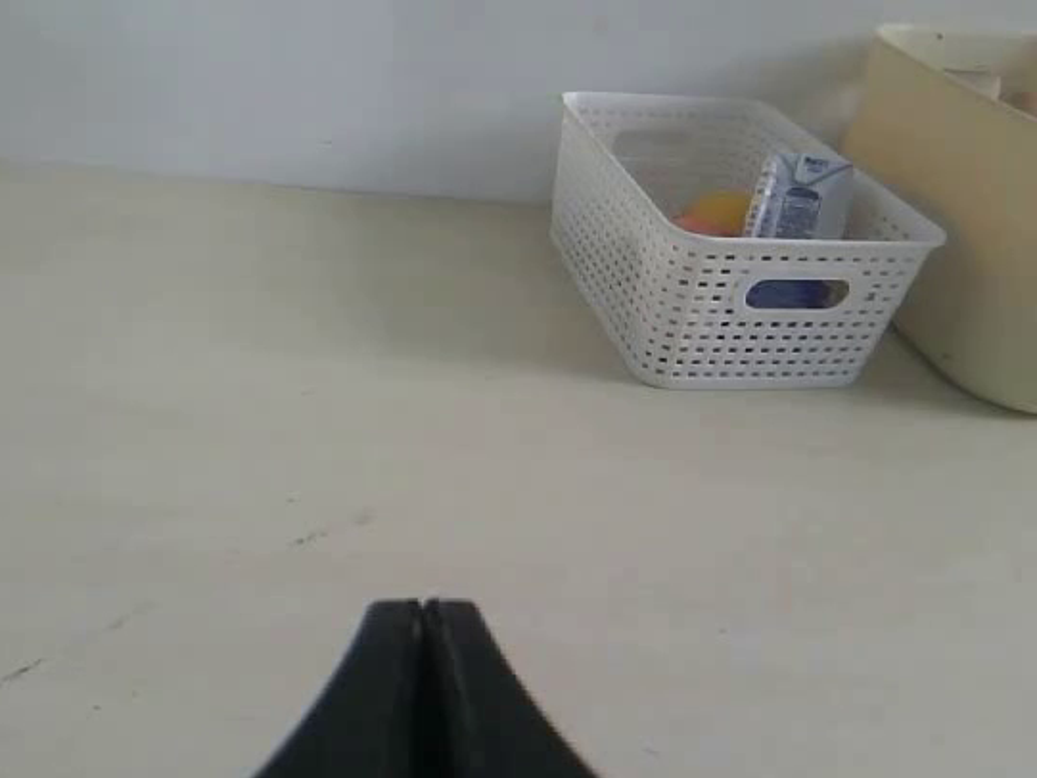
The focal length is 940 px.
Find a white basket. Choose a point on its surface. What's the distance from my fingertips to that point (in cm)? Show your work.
Where the fingertips would meet: pixel (433, 669), depth ≈ 12.0 cm
White basket: pixel (664, 286), depth ≈ 46.0 cm
Forward = object depth - fingertip depth = 46.0 - 12.0 = 34.0 cm
Right of the fingertips ≈ 11.7 cm
Down from the fingertips ≈ -9.6 cm
Distance = √(forward² + right² + down²) = √(34.0² + 11.7² + (-9.6)²) = 37.2 cm
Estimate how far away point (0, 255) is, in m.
0.539
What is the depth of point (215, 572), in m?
0.356
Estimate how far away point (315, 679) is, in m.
0.319
